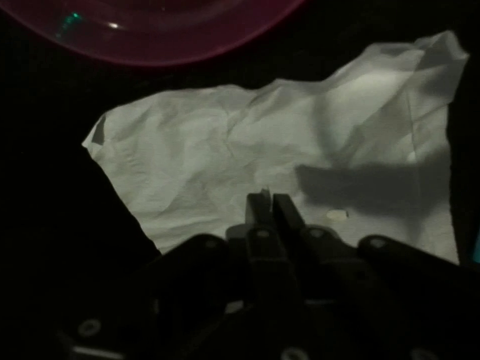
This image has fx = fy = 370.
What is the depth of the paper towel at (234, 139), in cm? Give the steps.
True span ≈ 20.5 cm
Edge pixels: (88, 135), (449, 146)
Span in pixels = √((449 − 88)² + (146 − 135)²) = 361 px
Depth = focal length × true span ÷ span in pixels = 370 × 20.5 ÷ 361 = 21.0 cm
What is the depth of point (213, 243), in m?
0.119
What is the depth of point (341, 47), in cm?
17.9
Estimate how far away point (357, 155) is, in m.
0.205
